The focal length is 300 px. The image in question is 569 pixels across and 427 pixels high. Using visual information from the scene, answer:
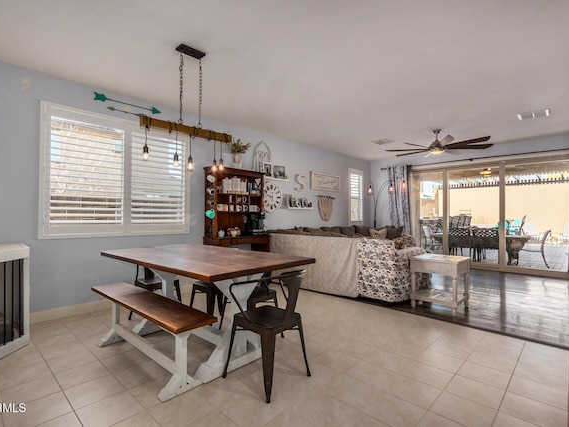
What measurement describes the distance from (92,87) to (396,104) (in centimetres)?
401

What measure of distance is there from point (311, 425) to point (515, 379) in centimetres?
162

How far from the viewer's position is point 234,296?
2.21m

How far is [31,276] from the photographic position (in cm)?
325

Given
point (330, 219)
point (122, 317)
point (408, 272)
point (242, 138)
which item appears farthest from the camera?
point (330, 219)

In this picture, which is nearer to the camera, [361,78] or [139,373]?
[139,373]

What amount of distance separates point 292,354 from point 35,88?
391 cm

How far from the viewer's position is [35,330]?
3053 millimetres

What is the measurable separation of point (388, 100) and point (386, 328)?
293 centimetres

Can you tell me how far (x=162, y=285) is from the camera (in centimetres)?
295

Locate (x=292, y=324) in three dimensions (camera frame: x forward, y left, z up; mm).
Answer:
(2179, -55, -802)

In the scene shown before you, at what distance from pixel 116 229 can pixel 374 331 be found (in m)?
3.39

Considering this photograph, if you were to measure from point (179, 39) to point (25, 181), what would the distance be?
7.54 feet

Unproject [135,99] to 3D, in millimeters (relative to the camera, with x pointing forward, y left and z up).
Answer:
(4060, 2046, 1562)

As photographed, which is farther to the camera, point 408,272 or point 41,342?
point 408,272

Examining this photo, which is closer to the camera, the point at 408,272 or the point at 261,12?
the point at 261,12

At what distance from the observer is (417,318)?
11.7 ft

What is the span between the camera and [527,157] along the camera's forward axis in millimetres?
6358

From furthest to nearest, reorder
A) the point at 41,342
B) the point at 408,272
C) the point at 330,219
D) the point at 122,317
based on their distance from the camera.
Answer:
1. the point at 330,219
2. the point at 408,272
3. the point at 122,317
4. the point at 41,342

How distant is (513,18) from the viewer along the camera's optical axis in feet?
7.98

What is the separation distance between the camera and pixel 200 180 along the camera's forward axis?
477cm

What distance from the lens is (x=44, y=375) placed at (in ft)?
7.24

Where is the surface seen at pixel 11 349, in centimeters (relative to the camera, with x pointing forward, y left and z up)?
(255, 238, -119)
